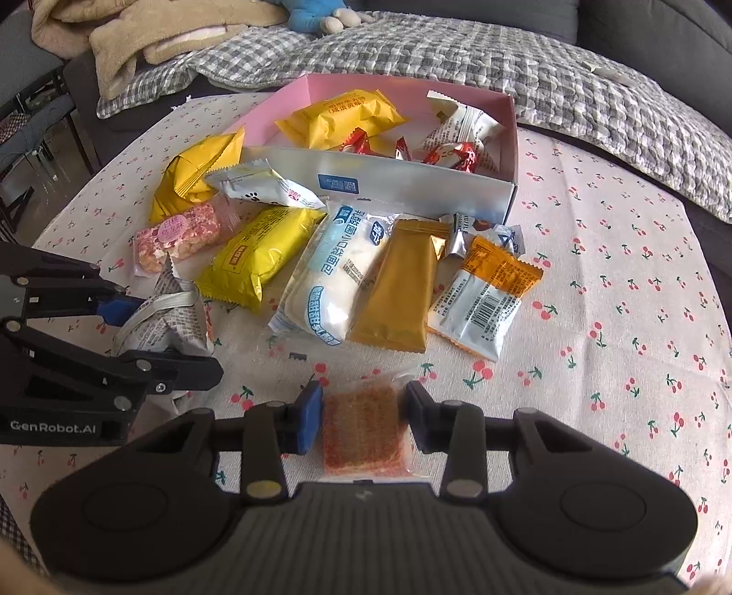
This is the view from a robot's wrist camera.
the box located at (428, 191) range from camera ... 22 cm
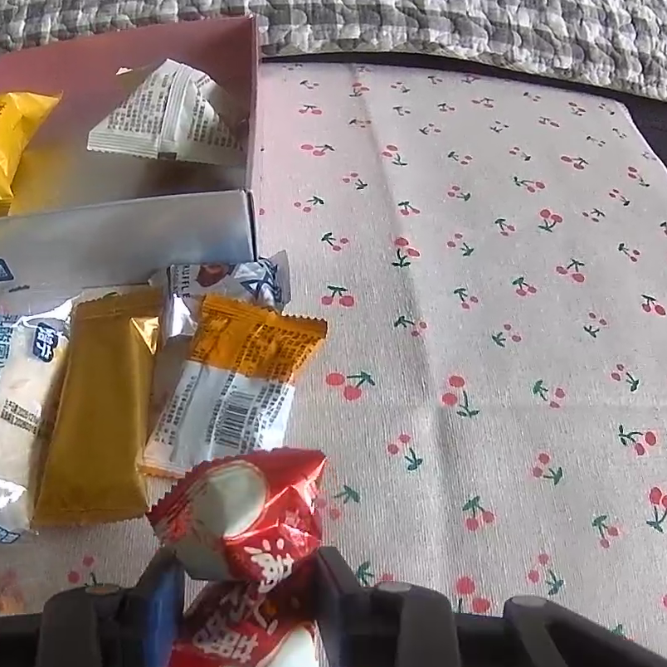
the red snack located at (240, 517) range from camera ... 12 cm
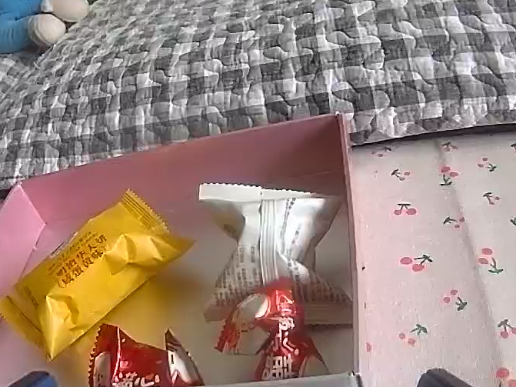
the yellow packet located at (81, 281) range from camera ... 31 cm
